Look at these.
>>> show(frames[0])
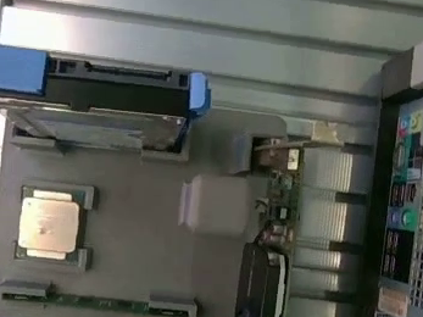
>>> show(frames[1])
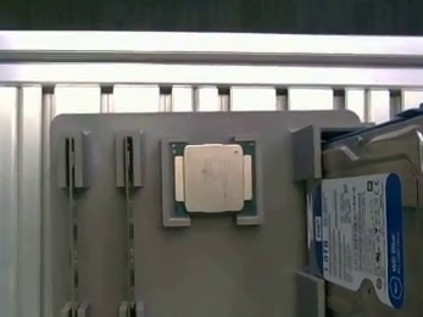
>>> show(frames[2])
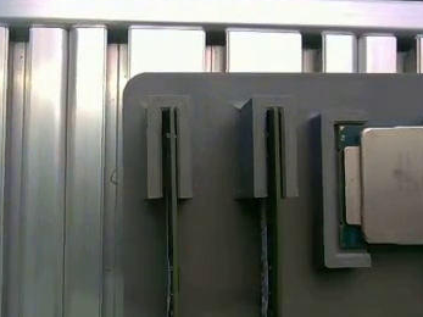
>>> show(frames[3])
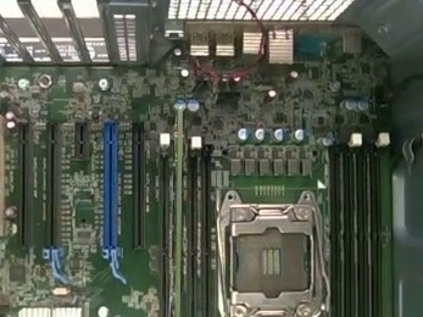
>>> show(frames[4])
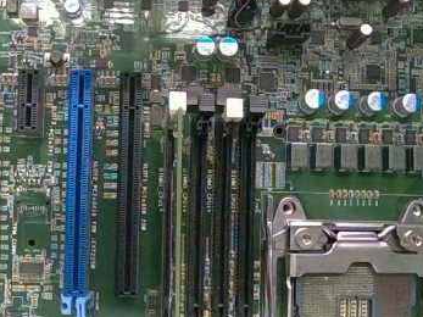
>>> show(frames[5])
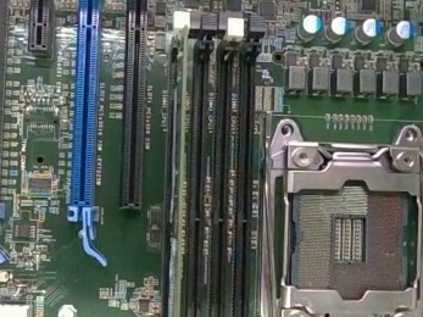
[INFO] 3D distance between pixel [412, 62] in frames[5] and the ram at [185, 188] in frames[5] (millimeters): 118
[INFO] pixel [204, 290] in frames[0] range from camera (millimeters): 366
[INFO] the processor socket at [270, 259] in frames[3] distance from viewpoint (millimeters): 350
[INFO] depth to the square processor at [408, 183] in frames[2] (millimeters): 183
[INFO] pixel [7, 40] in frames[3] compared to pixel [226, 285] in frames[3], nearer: pixel [7, 40] in frames[3]
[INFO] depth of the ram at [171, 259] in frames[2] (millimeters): 170
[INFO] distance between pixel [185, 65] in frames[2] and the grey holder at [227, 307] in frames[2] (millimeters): 97
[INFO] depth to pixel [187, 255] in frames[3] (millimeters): 342
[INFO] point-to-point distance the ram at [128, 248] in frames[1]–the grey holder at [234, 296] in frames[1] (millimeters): 77
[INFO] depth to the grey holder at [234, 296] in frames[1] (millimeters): 316
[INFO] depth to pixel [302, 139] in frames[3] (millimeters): 365
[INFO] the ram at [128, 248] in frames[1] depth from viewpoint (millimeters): 306
